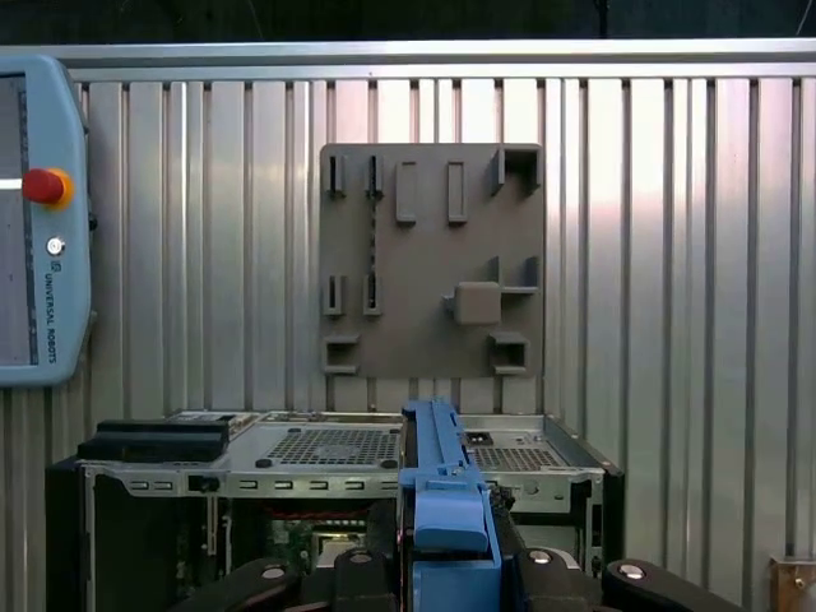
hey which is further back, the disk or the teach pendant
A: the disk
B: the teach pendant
B
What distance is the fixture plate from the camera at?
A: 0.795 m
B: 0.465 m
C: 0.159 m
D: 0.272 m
B
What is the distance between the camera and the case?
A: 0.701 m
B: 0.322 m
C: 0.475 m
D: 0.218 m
B
